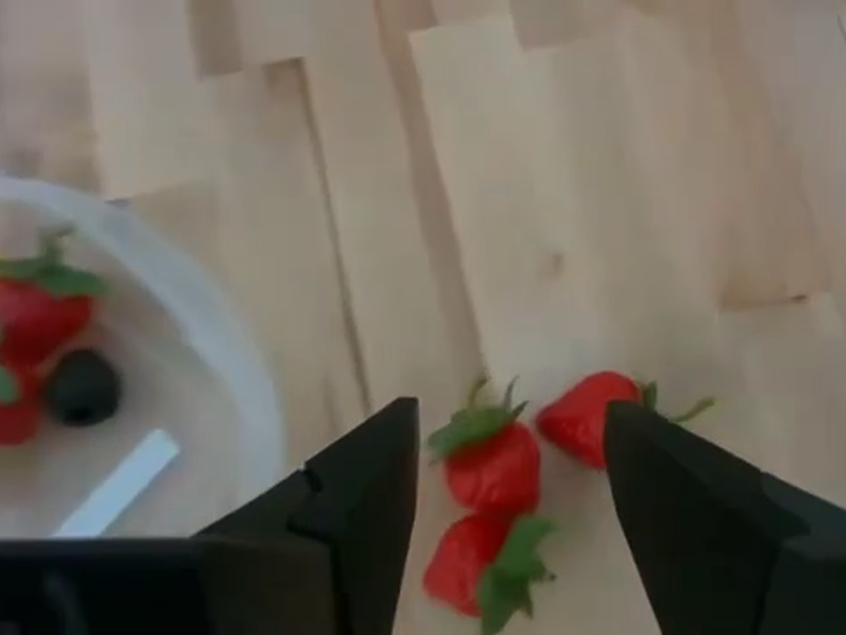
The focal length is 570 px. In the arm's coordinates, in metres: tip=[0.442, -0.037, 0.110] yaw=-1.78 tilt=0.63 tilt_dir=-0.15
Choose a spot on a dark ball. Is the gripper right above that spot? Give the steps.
Dark ball: at (81, 385)
Going straight down, the gripper lands at: (505, 445)
Gap right in the picture ≈ -0.137 m
Gap up in the picture ≈ 0.020 m
Picture right, in the arm's axes = (cos(yaw), sin(yaw)) = (cos(-1.78), sin(-1.78)) = (-0.208, -0.978)
Picture up, in the arm's axes = (-sin(yaw), cos(yaw)) = (0.978, -0.208)
Move = gap right × picture right + gap up × picture up = -0.137 × (-0.208, -0.978) + 0.020 × (0.978, -0.208) = (0.048, 0.130) m
Target = tip + move = (0.442, -0.037) + (0.048, 0.130) = (0.490, 0.093) m
Length of the move = √(0.048² + 0.130²) = 0.139 m
Lined up (within 0.02 m)? 0.139 ≥ 0.02, so no
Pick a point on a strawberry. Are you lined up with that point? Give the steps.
Strawberry: at (485, 443)
Going straight down, the gripper lands at: (505, 445)
Gap right in the picture ≈ -0.005 m
Gap up in the picture ≈ 0.001 m
Picture right, in the arm's axes = (cos(yaw), sin(yaw)) = (cos(-1.78), sin(-1.78)) = (-0.208, -0.978)
Picture up, in the arm's axes = (-sin(yaw), cos(yaw)) = (0.978, -0.208)
Move = gap right × picture right + gap up × picture up = -0.005 × (-0.208, -0.978) + 0.001 × (0.978, -0.208) = (0.002, 0.005) m
Target = tip + move = (0.442, -0.037) + (0.002, 0.005) = (0.444, -0.032) m
Length of the move = √(0.002² + 0.005²) = 0.005 m
Lined up (within 0.02 m)? 0.005 < 0.02, so yes
